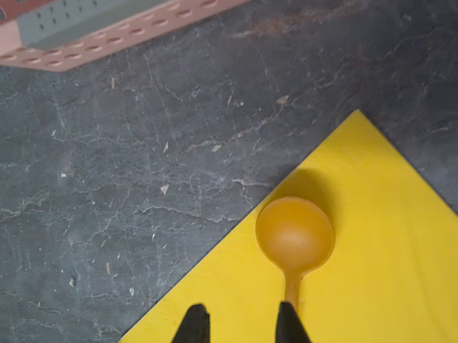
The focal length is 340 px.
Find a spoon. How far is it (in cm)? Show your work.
Location: (294, 229)
Edge pixels: (272, 261), (333, 232)
Apparent span = √((333 − 272)² + (261 − 232)²) = 68 px
Actual span ≈ 3.6 cm
Depth = focal length × actual span ÷ apparent span = 340 × 3.6 ÷ 68 = 18.0 cm
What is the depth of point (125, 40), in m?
0.200
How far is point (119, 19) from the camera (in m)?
0.139
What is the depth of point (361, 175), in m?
0.182
